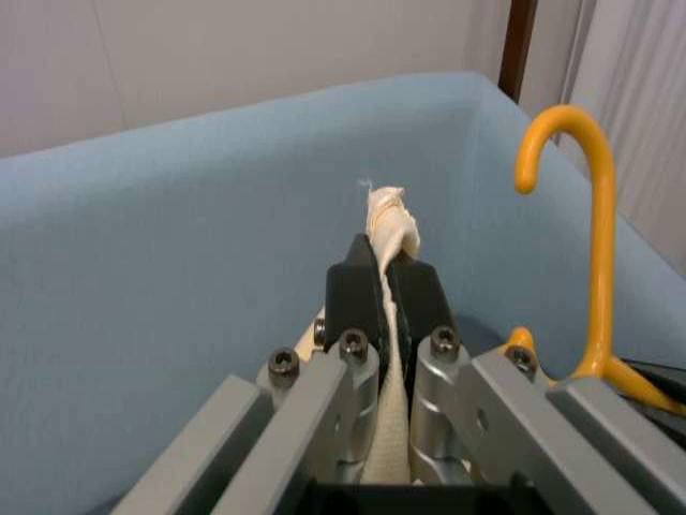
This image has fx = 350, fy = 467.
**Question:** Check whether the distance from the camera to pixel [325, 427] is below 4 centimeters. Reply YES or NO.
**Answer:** NO

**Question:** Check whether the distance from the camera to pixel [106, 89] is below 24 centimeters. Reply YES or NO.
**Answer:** NO

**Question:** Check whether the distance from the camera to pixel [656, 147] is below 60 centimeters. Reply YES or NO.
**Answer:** NO

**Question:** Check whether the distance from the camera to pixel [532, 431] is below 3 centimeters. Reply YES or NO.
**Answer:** NO

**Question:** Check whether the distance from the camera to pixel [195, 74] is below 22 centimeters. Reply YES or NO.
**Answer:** NO

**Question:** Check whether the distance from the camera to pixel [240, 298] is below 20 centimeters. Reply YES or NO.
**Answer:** NO

